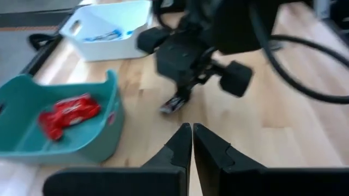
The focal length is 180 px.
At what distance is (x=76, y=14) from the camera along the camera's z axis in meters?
0.444

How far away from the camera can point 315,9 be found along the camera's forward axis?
0.471 meters

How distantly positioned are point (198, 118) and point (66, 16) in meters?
3.161

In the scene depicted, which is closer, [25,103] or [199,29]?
[199,29]

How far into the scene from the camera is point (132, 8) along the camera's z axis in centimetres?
46.0

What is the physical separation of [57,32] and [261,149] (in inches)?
23.85

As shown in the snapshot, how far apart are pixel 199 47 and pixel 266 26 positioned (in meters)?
0.081

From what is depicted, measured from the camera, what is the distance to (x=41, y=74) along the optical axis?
1.408ft

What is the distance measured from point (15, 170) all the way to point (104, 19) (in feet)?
1.305

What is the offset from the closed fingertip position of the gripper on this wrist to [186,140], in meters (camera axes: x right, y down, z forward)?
(-0.006, -0.001, -0.030)

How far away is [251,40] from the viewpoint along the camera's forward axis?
0.159m

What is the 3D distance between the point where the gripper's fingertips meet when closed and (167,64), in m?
0.115

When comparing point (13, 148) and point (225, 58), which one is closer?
point (13, 148)

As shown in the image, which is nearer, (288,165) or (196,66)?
(196,66)

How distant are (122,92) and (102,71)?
3.77 inches

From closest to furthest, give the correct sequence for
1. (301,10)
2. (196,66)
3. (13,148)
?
1. (196,66)
2. (13,148)
3. (301,10)

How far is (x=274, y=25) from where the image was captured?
0.499 ft

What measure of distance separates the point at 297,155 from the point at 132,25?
1.559ft

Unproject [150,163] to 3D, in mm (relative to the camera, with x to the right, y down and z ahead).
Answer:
(-9, 22, 61)

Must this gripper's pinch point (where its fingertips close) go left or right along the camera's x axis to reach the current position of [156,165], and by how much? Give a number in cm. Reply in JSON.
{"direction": "left", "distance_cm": 1.7}

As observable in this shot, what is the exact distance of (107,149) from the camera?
256 mm

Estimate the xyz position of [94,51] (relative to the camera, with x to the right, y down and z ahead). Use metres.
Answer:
(-0.192, -0.113, 0.412)

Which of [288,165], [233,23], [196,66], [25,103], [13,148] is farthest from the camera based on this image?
[25,103]

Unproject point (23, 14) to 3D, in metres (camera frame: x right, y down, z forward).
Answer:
(-2.441, -1.368, 2.805)

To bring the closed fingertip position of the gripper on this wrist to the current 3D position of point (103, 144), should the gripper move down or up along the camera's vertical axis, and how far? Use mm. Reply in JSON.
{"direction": "down", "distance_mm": 42}

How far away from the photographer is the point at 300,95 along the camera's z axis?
0.315 metres

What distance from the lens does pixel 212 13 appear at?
0.142 meters
